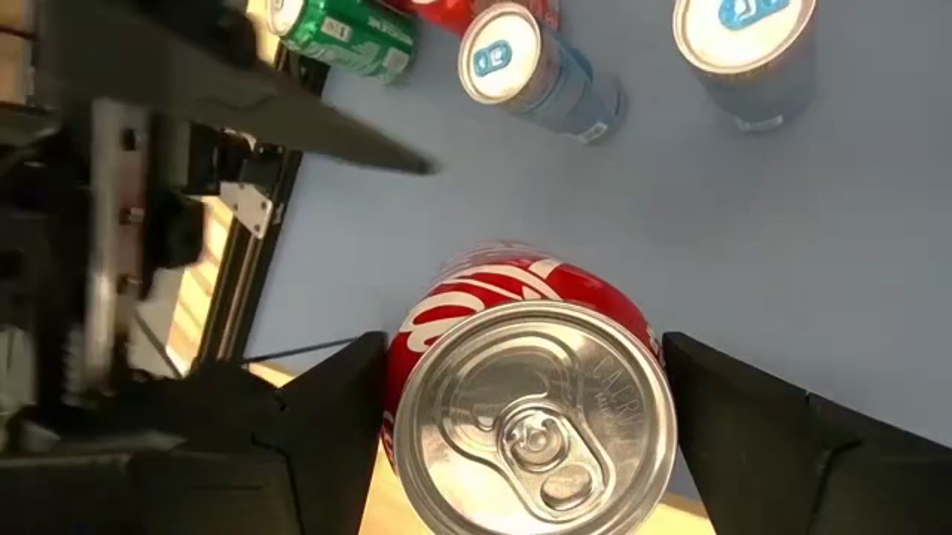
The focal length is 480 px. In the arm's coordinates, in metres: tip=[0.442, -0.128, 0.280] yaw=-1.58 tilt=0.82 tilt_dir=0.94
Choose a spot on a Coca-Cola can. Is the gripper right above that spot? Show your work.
Coca-Cola can: at (530, 430)
Going straight down, the gripper lands at: (525, 357)
Error right in the image ≈ 0.011 m
Error up in the image ≈ -0.013 m
Image right, in the arm's axes = (cos(yaw), sin(yaw)) = (cos(-1.58), sin(-1.58)) = (-0.009, -1.000)
Image up, in the arm's axes = (-sin(yaw), cos(yaw)) = (1.000, -0.009)
Move = error right · image right + error up · image up = 0.011 · (-0.009, -1.000) + (-0.013) · (1.000, -0.009) = (-0.013, -0.011) m
Goal = tip + move = (0.442, -0.128) + (-0.013, -0.011) = (0.429, -0.139) m
Distance to move = √((-0.013)² + (-0.011)²) = 0.017 m
Lined up (within 0.02 m)? 0.017 < 0.02, so yes
